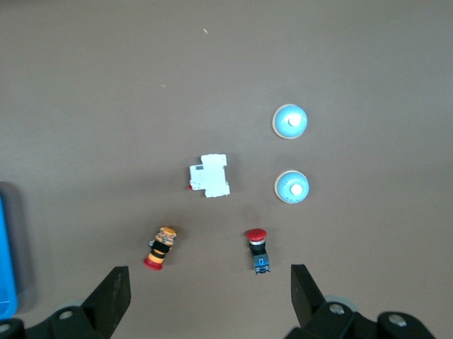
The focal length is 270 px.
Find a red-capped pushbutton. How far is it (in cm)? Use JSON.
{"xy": [257, 234], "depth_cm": 51.4}
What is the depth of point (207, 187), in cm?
49.7
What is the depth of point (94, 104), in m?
0.508
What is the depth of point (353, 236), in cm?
55.0
